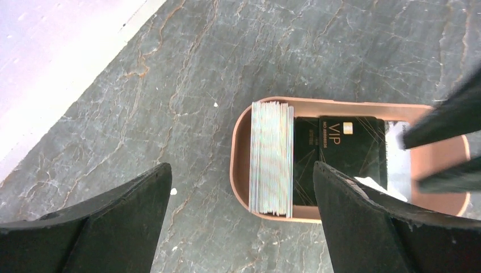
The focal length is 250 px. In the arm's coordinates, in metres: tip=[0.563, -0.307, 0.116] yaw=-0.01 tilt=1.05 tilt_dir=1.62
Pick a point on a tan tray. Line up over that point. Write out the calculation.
Tan tray: at (439, 154)
Where the gripper would land: (247, 169)
Gap right in the picture: about 0.170 m
Gap up in the picture: about 0.012 m
Picture right, in the arm's axes = (cos(yaw), sin(yaw)) = (cos(-0.01), sin(-0.01)) = (1.000, -0.010)
Picture up, in the arm's axes = (-sin(yaw), cos(yaw)) = (0.010, 1.000)
Move = gap right * picture right + gap up * picture up = 0.170 * (1.000, -0.010) + 0.012 * (0.010, 1.000) = (0.170, 0.010) m
Target = tip + move = (0.563, -0.307) + (0.170, 0.010) = (0.733, -0.297) m
Distance to move = sqrt(0.170^2 + 0.010^2) = 0.170 m
Already lined up (within 0.02 m)? 0.170 >= 0.02, so no
